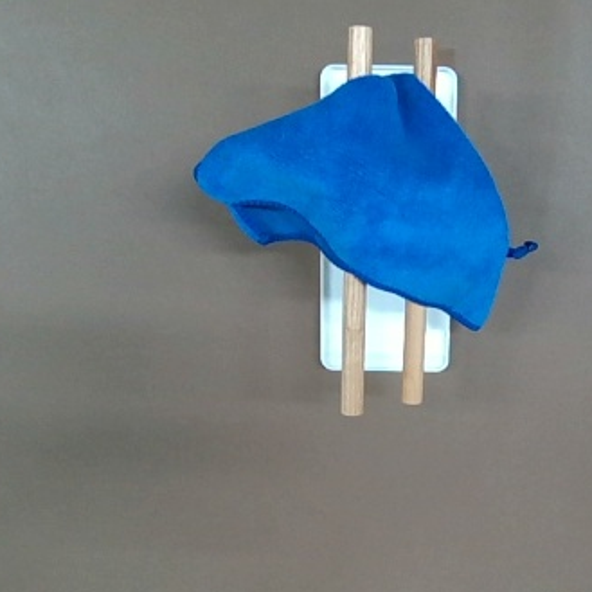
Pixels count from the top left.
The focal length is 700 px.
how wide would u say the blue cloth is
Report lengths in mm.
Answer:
173mm
